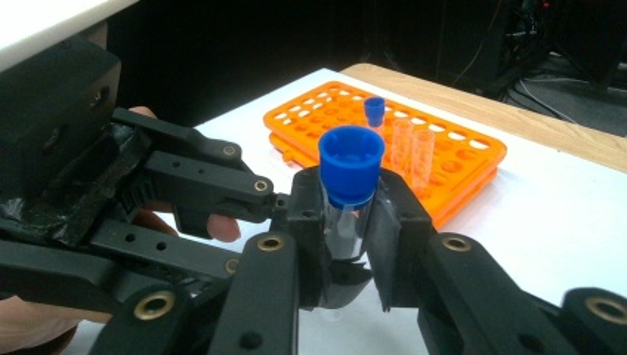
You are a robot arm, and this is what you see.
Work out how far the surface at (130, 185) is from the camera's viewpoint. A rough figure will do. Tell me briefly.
The surface at (130, 185) is at a depth of 12cm.
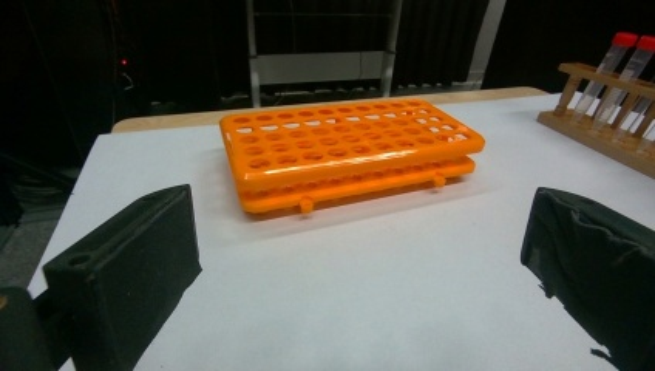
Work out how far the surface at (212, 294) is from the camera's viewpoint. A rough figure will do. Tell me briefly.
The surface at (212, 294) is at a depth of 22cm.
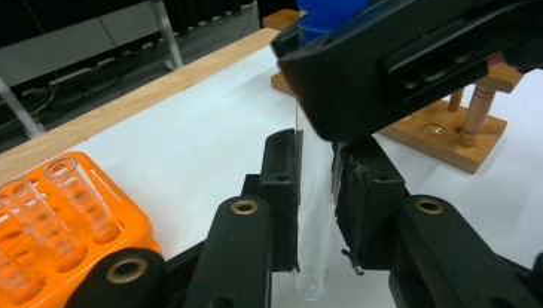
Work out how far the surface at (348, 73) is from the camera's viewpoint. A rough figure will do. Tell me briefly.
The surface at (348, 73) is at a depth of 7cm.
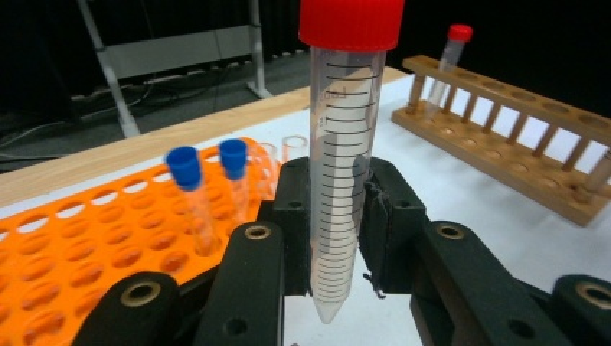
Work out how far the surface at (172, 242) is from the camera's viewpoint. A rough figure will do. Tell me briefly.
The surface at (172, 242) is at a depth of 21cm.
